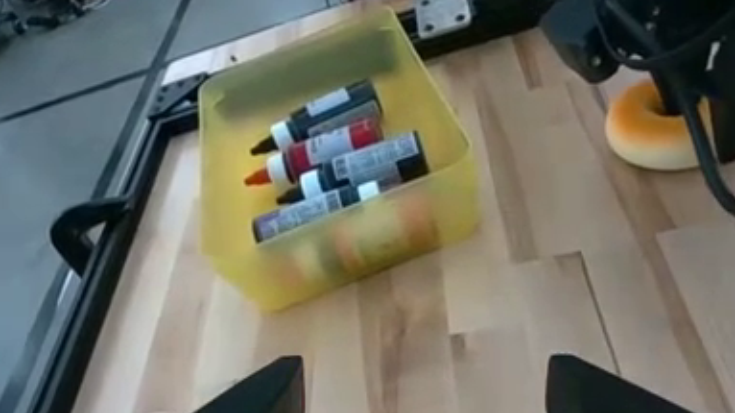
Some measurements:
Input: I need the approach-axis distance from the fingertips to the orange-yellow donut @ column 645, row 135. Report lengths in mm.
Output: 302 mm
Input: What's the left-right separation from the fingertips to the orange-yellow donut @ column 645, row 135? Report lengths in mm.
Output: 162 mm right
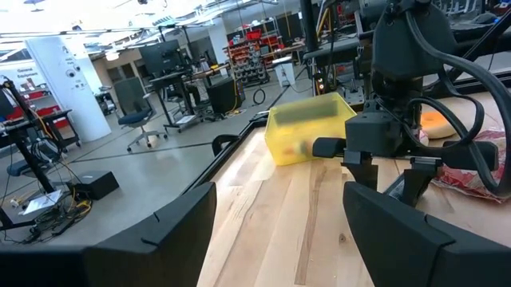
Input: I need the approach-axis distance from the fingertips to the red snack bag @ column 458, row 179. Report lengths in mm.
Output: 199 mm
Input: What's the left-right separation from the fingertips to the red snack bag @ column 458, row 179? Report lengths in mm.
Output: 248 mm right
